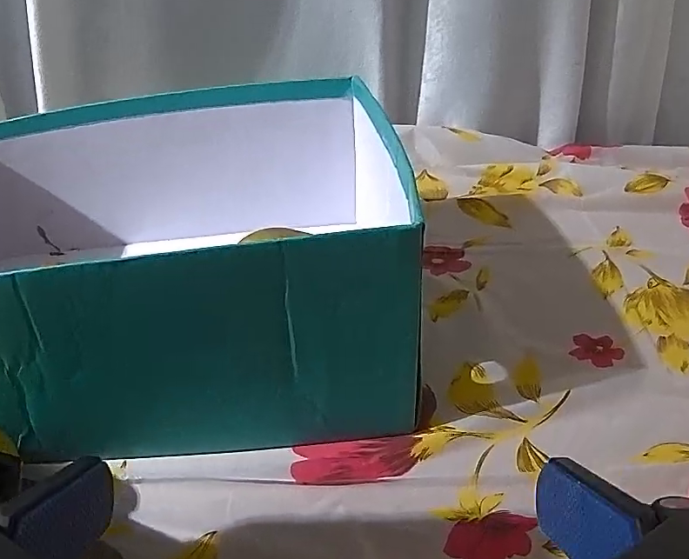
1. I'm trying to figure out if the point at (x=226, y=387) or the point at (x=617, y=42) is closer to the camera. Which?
Looks like the point at (x=226, y=387).
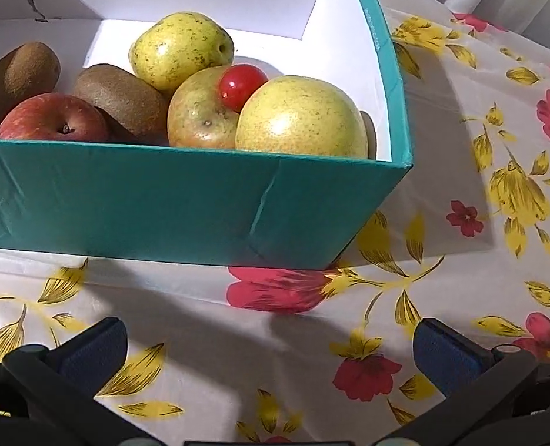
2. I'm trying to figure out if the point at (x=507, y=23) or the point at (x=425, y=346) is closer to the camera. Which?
Looks like the point at (x=425, y=346).
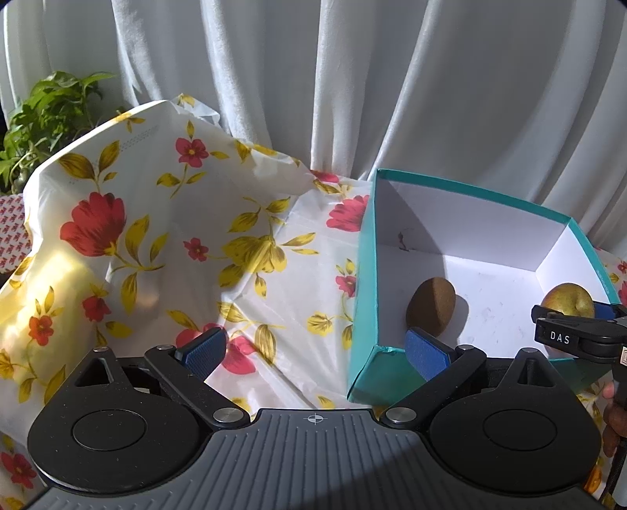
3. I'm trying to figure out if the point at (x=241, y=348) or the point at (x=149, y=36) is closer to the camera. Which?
Looks like the point at (x=241, y=348).
